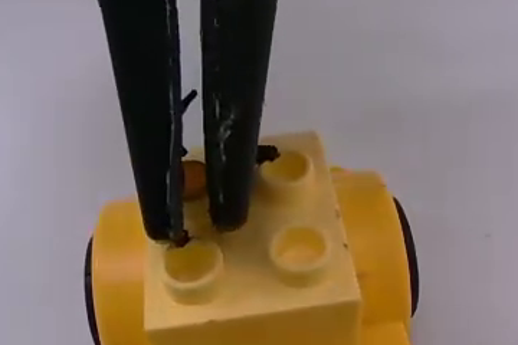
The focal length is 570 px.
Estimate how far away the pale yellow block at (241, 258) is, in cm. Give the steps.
True size ≈ 3.2 cm
Edges: (146, 275), (347, 240)
Apparent size = √((347 - 146)² + (275 - 240)²) = 204 px
Distance = focal length · true size / apparent size = 570 · 3.2 / 204 = 8.9 cm
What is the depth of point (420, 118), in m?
0.17
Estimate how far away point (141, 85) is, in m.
0.07
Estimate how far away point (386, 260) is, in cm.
10.0
